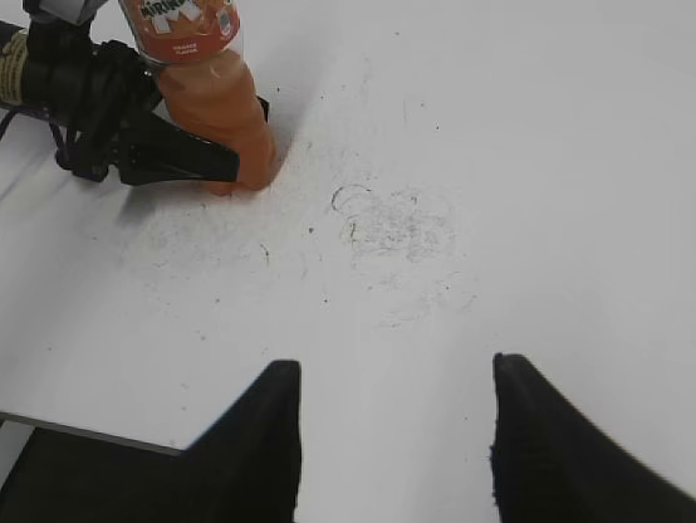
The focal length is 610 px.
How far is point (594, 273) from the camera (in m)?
0.387
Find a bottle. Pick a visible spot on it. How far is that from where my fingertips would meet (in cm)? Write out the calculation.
Where the fingertips would meet: at (397, 407), depth ≈ 12.1 cm
Bottle: at (190, 38), depth ≈ 31.5 cm
Forward = object depth - fingertip depth = 31.5 - 12.1 = 19.4 cm
Right of the fingertips ≈ -10.7 cm
Down from the fingertips ≈ -14.7 cm
Total distance = sqrt(forward^2 + right^2 + down^2) = sqrt(19.4^2 + (-10.7)^2 + (-14.7)^2) = 26.6 cm
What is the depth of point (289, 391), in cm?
10.4
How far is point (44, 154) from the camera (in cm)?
46.8
